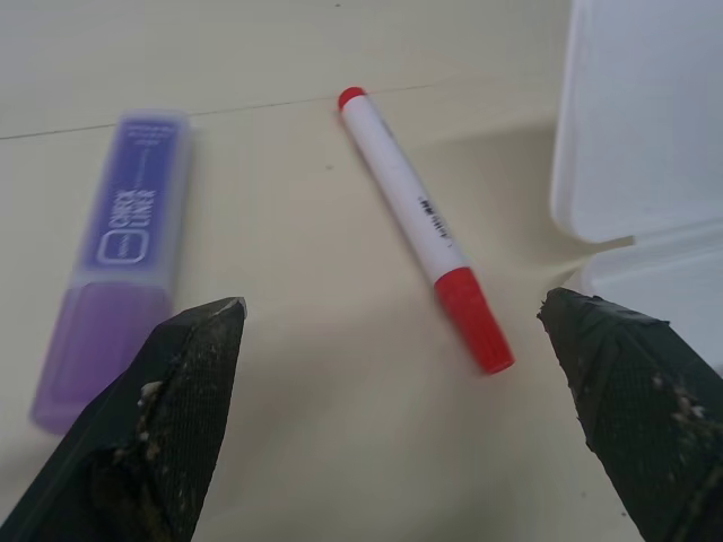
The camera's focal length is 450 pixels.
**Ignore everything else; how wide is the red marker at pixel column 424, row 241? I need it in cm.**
1.5

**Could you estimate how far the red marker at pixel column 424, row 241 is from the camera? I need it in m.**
0.155

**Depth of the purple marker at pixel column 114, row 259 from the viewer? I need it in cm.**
12.8

